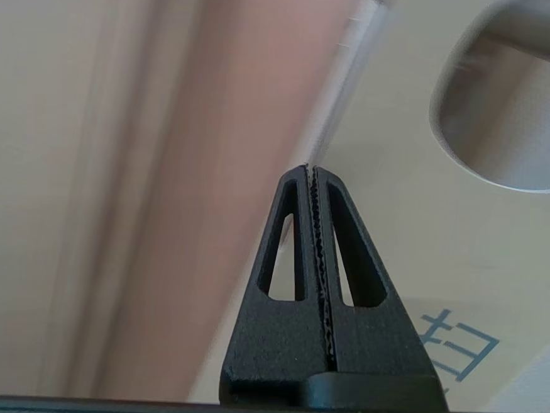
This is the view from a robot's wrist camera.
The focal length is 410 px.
Q: Taking the spot at x=300, y=84 as the closer one, how much farther is the spot at x=114, y=190? A rough figure will do.
A: About 226 millimeters
Q: Camera-to-spot at x=215, y=82 range? A rough figure will do.
A: About 472 millimeters
Q: is the camera less than 940 millimeters away from the spot at x=198, y=11
A: Yes
Q: Pick the nearer of the spot at x=154, y=257 and the spot at x=302, y=46.
A: The spot at x=302, y=46
Q: For this image, determine the depth of the spot at x=89, y=345. A rough figure will do.
A: About 729 millimeters
Q: How much distance lies between the spot at x=198, y=11 and the spot at x=89, y=345, point to point? A rough figure will do.
A: About 594 millimeters
